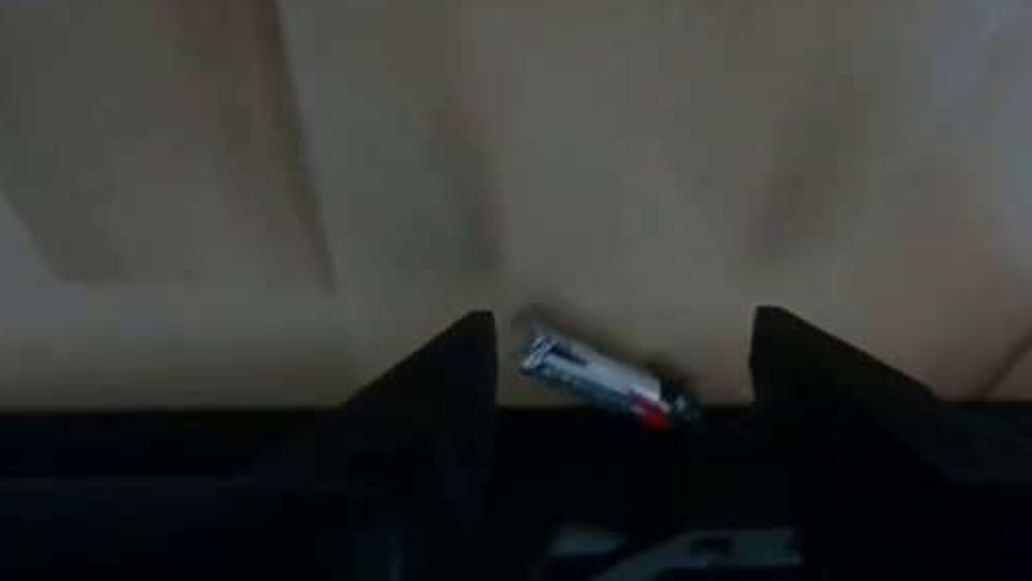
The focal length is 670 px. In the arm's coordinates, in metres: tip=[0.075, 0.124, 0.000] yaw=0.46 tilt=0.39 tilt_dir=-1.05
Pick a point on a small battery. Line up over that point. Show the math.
Small battery: at (599, 379)
Where the gripper would land: (608, 283)
Gap right in the image ≈ -0.001 m
Gap up in the image ≈ -0.022 m
Image right, in the arm's axes = (cos(yaw), sin(yaw)) = (cos(0.46), sin(0.46)) = (0.896, 0.444)
Image up, in the arm's axes = (-sin(yaw), cos(yaw)) = (-0.444, 0.896)
Move = gap right × image right + gap up × image up = -0.001 × (0.896, 0.444) + (-0.022) × (-0.444, 0.896) = (0.009, -0.020) m
Target = tip + move = (0.075, 0.124) + (0.009, -0.020) = (0.084, 0.104) m
Length of the move = √(0.009² + (-0.020)²) = 0.022 m
Lined up before moving (within 0.02 m)? 0.022 ≥ 0.02, so no
